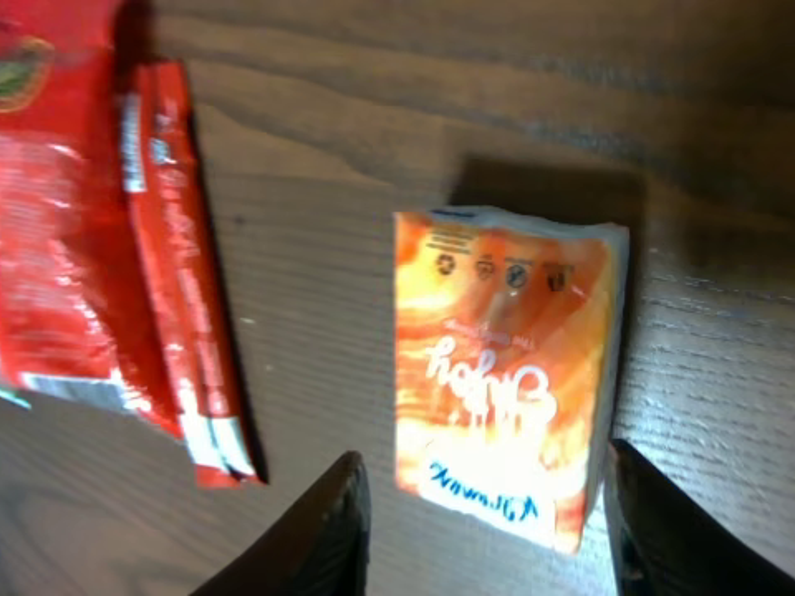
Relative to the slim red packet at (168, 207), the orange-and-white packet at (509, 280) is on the right in the image.
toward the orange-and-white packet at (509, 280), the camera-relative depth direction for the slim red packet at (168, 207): closer
